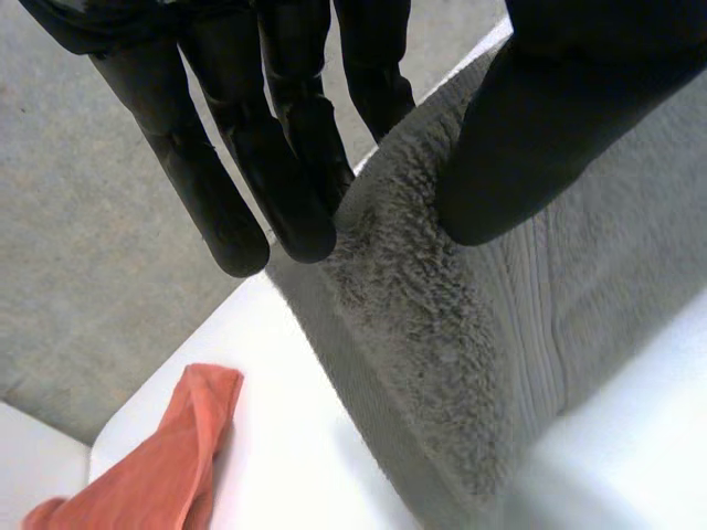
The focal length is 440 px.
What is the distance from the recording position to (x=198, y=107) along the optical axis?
25.44 inches

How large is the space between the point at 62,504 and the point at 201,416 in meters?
0.164

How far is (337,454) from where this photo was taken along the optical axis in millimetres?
338

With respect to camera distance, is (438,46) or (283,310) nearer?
(283,310)

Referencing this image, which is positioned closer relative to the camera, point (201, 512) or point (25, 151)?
point (201, 512)

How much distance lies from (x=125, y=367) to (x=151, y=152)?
1.103ft

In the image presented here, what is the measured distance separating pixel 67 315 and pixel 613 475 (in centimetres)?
68.7

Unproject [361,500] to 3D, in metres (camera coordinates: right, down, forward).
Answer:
(0.005, 0.160, 0.296)

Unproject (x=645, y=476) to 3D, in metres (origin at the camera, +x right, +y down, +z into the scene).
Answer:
(0.143, 0.102, 0.212)

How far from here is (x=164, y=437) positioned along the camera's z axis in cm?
42.7

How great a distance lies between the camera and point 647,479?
21.0 cm

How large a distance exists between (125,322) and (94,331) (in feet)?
0.142

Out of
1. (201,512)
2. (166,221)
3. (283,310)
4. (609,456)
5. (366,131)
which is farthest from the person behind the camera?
(366,131)

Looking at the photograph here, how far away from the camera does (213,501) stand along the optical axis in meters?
0.385

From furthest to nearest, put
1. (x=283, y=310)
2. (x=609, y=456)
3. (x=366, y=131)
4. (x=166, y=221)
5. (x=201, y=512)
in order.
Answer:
(x=366, y=131) → (x=166, y=221) → (x=283, y=310) → (x=201, y=512) → (x=609, y=456)

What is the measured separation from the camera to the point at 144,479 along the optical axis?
39.4cm

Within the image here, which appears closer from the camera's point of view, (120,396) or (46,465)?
(46,465)

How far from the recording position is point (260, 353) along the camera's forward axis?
1.708ft

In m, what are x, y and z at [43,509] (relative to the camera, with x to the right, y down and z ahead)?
(-0.307, 0.238, 0.425)

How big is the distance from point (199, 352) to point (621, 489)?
56.0 cm

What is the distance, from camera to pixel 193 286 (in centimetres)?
70.3

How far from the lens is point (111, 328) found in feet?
2.163

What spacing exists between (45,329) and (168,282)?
177 millimetres
